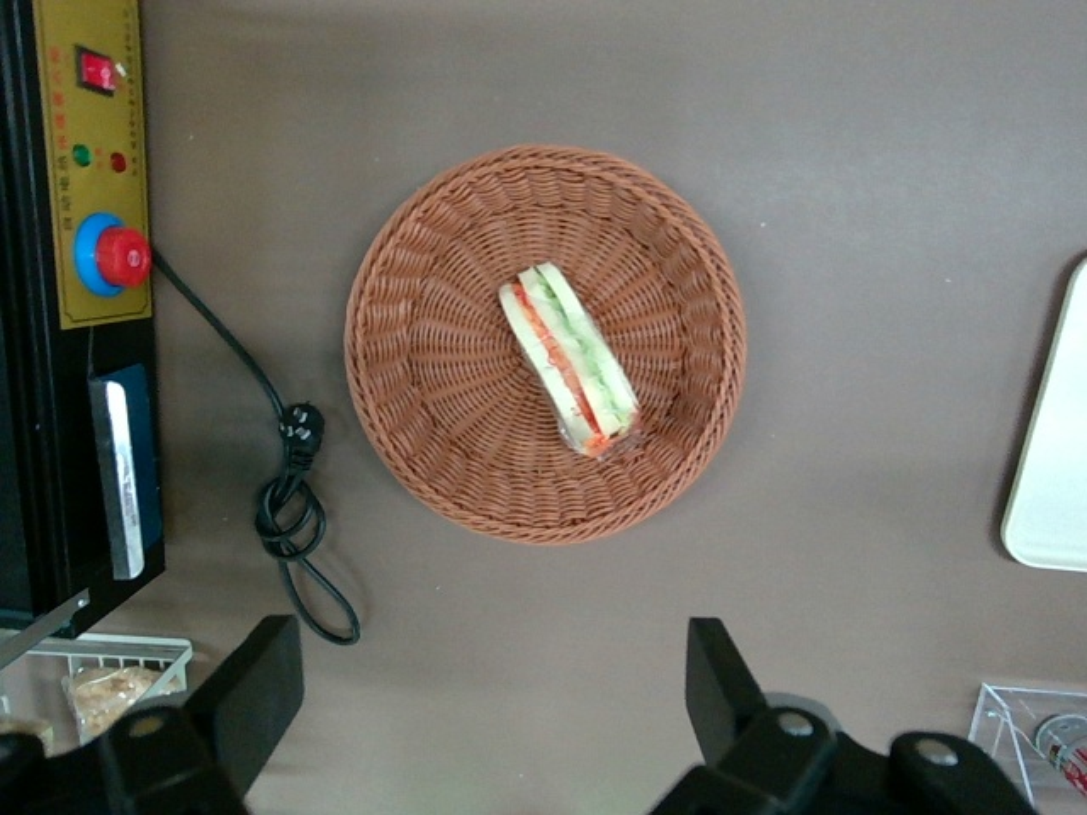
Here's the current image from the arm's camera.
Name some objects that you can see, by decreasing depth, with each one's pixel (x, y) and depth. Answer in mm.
white plastic basket: [172, 657], 596 mm
plastic wrapped bread: [97, 696], 584 mm
black power cable: [291, 523], 579 mm
brown wicker basket: [442, 389], 535 mm
black yellow control box: [80, 503], 467 mm
wrapped sandwich: [595, 404], 425 mm

